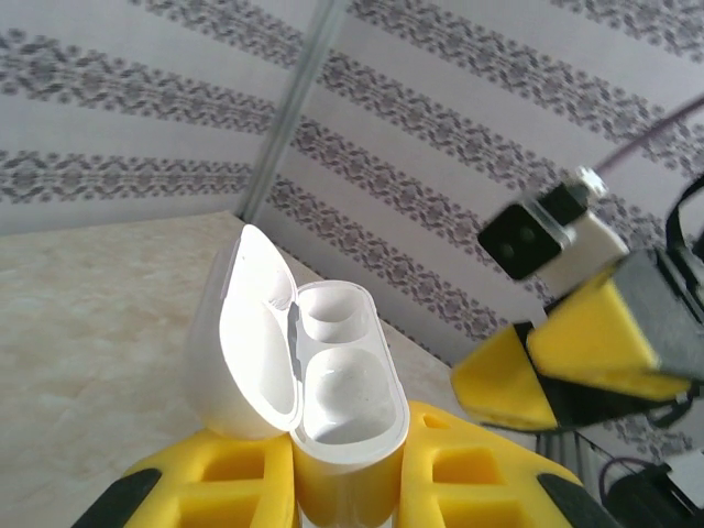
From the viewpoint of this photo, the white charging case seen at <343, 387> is 84 millimeters away.
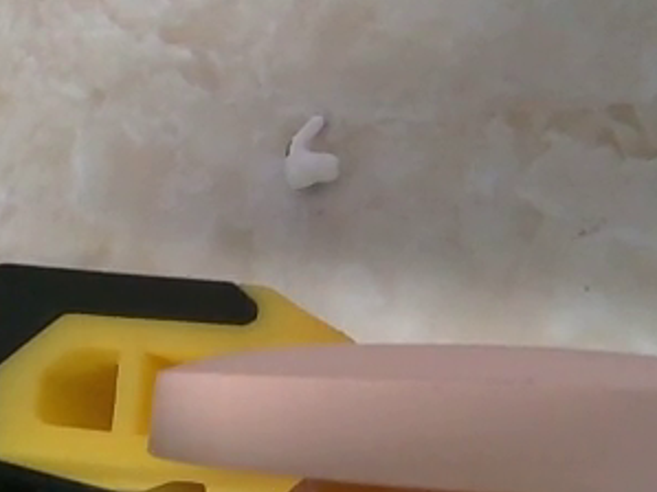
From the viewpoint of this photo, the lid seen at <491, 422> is 64 millimeters away.
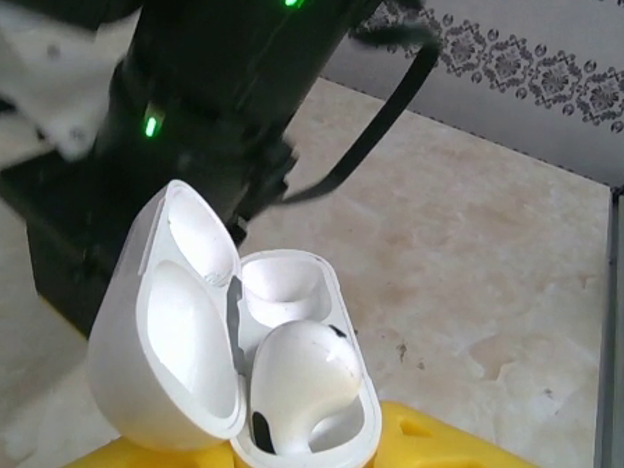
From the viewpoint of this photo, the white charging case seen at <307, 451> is 74 millimeters away.
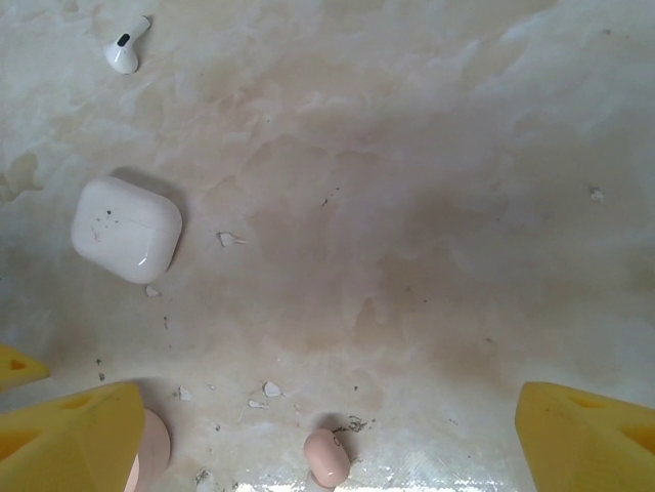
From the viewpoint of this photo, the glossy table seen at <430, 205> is 162 millimeters away.
